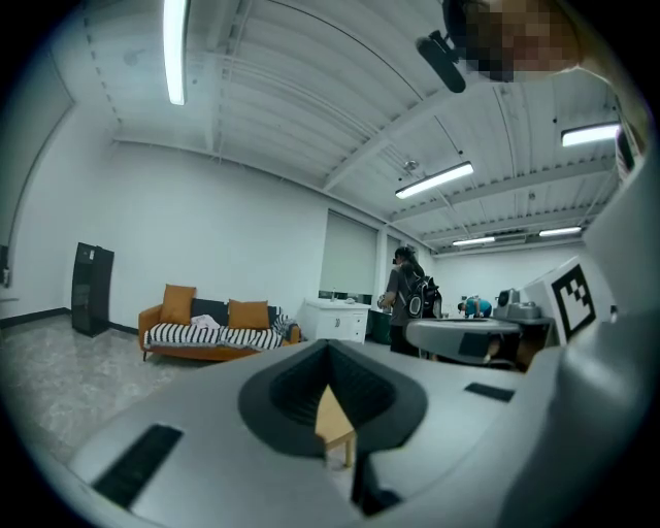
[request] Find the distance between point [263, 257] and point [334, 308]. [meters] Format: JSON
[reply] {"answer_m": 1.28}
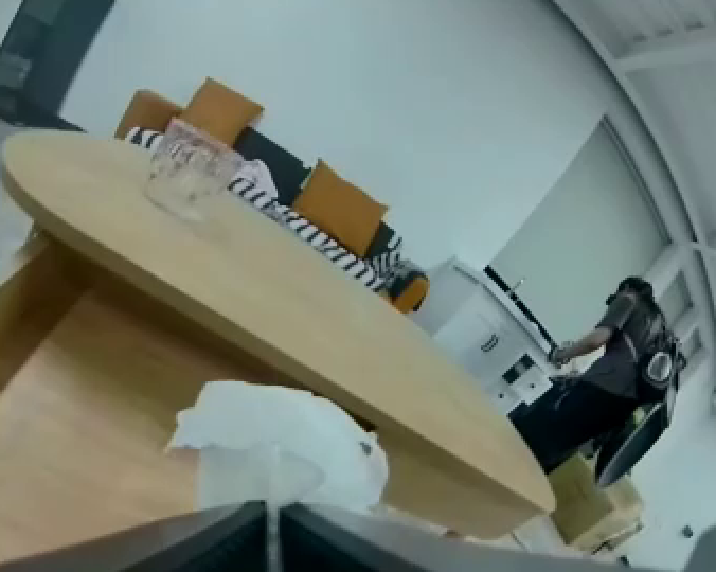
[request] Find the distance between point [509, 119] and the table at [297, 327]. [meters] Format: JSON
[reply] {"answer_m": 2.45}
